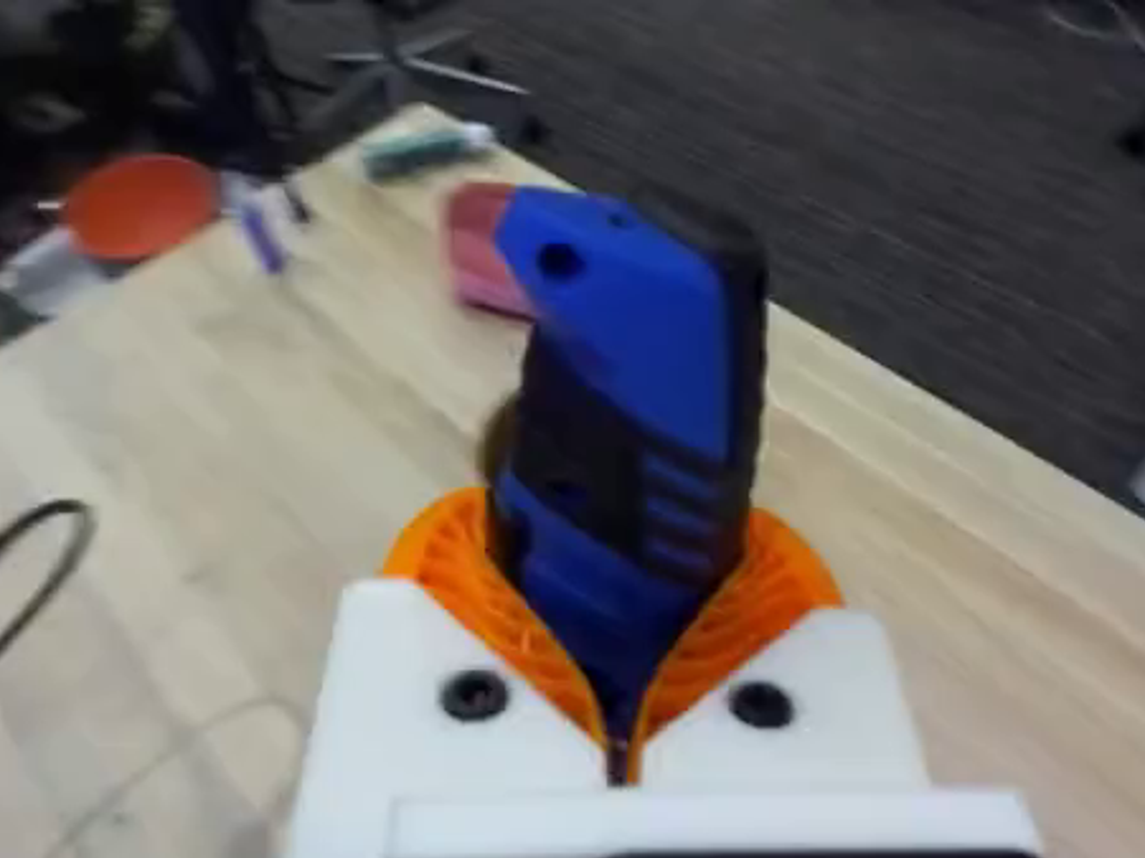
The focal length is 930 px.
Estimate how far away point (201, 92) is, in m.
2.58
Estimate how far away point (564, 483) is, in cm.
16.5
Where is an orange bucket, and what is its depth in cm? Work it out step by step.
Location: (143, 201)
Edges: (72, 234), (213, 175)
Span in the image = √((213 − 72)² + (234 − 175)²) = 153 px
True span ≈ 15.3 cm
Distance from the camera = focal length × true span ÷ span in the image = 930 × 15.3 ÷ 153 = 93.0 cm
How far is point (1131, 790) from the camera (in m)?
0.52
